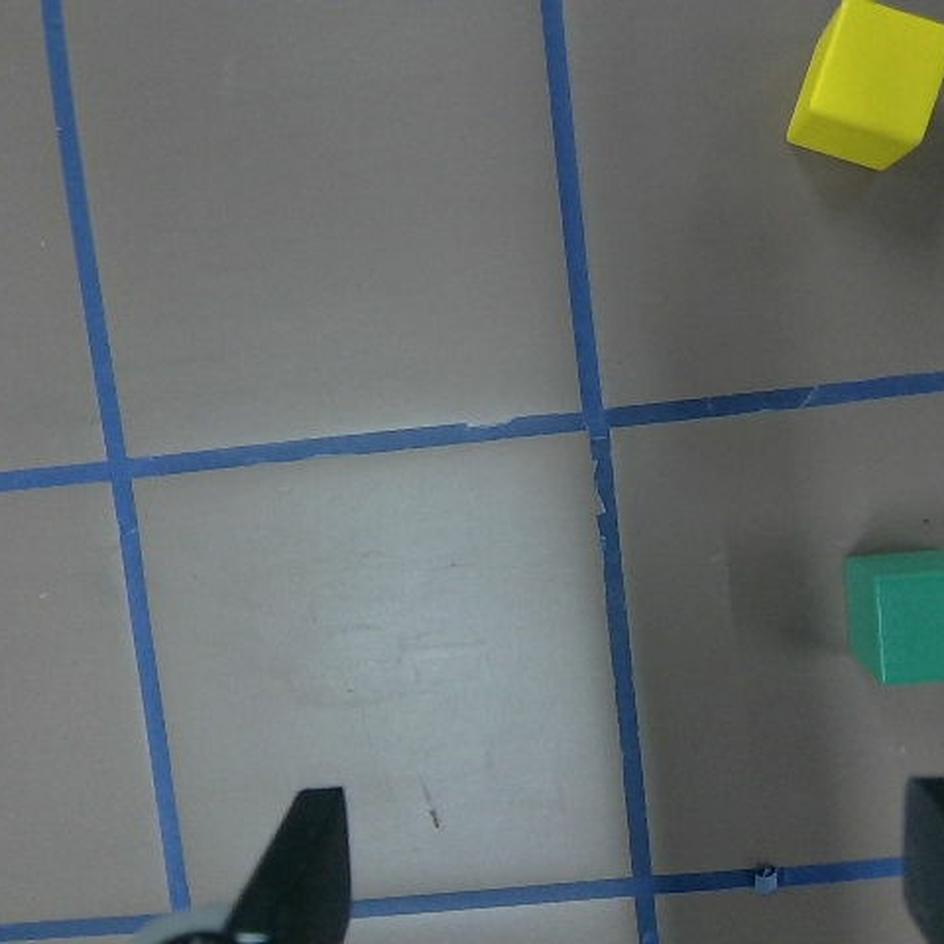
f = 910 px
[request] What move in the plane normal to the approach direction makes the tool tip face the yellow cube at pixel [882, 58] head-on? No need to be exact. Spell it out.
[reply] right by five inches, then up by eight inches
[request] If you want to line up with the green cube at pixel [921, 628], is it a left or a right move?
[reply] right
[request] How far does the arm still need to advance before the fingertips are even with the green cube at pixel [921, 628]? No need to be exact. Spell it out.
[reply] nine inches
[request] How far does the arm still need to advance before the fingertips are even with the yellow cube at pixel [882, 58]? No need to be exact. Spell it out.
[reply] ten inches
